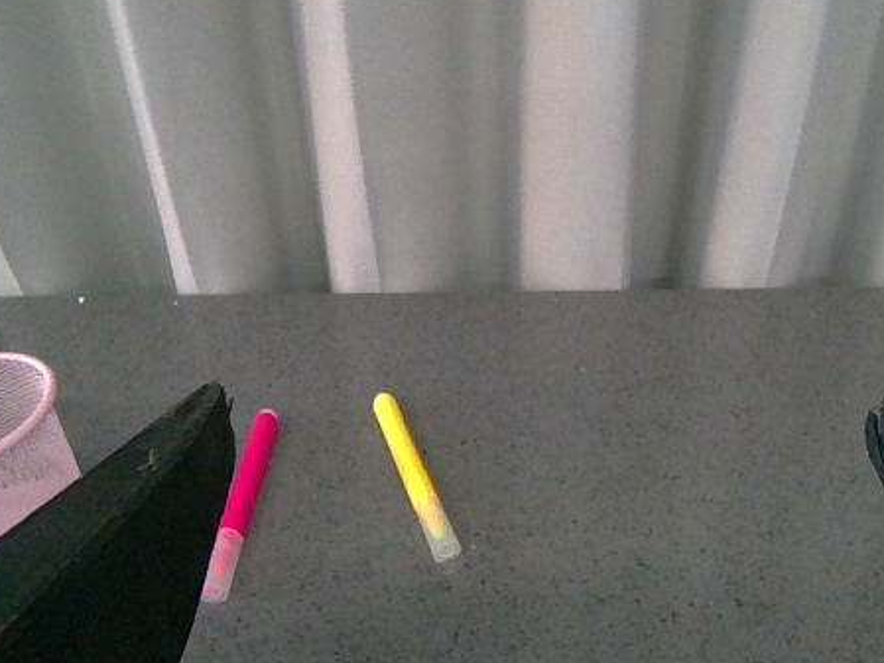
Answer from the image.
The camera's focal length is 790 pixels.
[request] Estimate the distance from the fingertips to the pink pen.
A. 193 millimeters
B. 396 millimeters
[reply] B.
